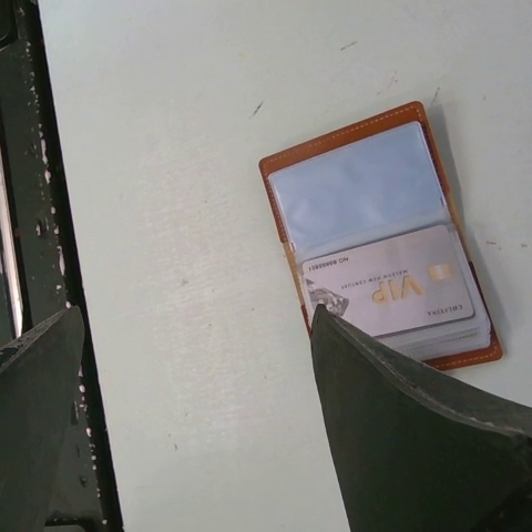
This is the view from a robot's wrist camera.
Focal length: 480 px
Is the gripper to the left or right of the card holder seen at x=357, y=188 in the image? left
When the white VIP card seen at x=390, y=285 is moved to the card holder seen at x=357, y=188, is the motion up or down in the image? up
Holding the camera still, in which sideways direction must the white VIP card seen at x=390, y=285 be moved to be centred in the image? left
Determine whether a 0.23 metres forward translation of the gripper moves the fingertips beyond the point level with the card holder seen at x=357, y=188. yes
